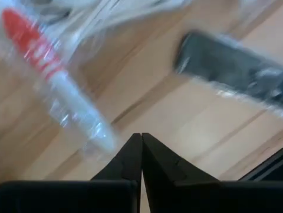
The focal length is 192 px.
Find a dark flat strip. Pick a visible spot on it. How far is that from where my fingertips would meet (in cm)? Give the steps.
Where the fingertips would meet: at (143, 141), depth ≈ 11.0 cm
Dark flat strip: at (241, 70), depth ≈ 14.3 cm
Ahead = object depth - fingertip depth = 14.3 - 11.0 = 3.3 cm
Right of the fingertips ≈ 7.8 cm
Down from the fingertips ≈ -4.7 cm
Total distance = √(ahead² + right² + down²) = √(3.3² + 7.8² + (-4.7)²) = 9.7 cm
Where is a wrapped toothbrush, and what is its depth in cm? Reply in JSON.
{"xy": [54, 80], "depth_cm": 11.9}
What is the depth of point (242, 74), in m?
0.145
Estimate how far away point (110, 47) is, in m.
0.119
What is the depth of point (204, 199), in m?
0.039
